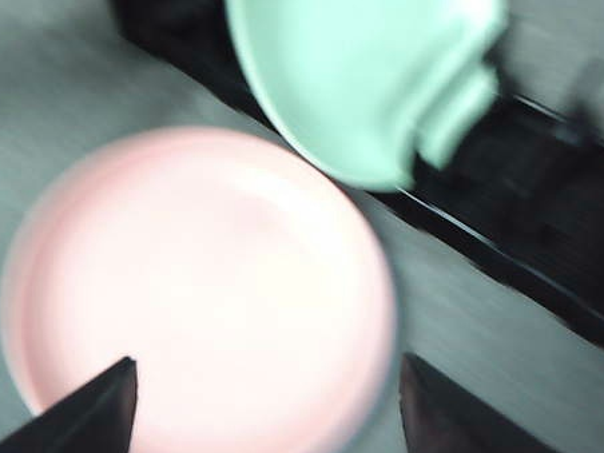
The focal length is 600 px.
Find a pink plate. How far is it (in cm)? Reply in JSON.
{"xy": [203, 313], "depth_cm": 34.7}
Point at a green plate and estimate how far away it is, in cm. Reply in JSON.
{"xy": [365, 34], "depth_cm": 36.0}
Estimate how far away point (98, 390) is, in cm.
10.4
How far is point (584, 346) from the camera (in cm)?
33.4
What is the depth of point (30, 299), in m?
0.34
